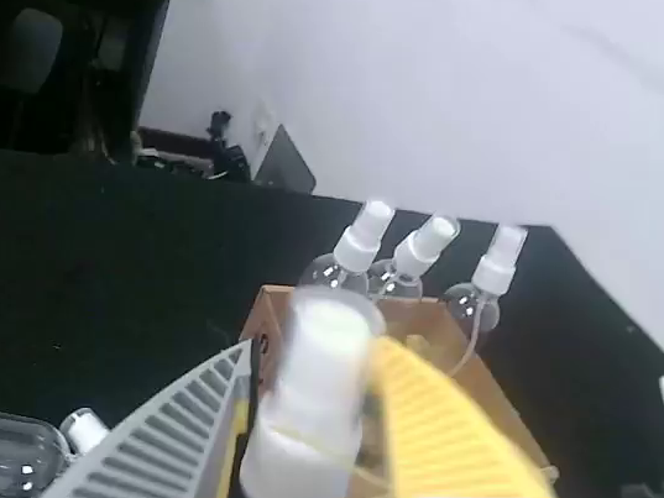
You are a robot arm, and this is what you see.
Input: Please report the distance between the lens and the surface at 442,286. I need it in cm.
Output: 57.6 cm
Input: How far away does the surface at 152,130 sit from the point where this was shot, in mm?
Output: 1795 mm
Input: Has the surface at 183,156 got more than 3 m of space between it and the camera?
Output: Nope
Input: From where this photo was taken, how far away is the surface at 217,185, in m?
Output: 0.531 m
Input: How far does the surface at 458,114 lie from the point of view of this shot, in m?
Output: 0.952 m
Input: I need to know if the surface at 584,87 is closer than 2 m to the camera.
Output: Yep
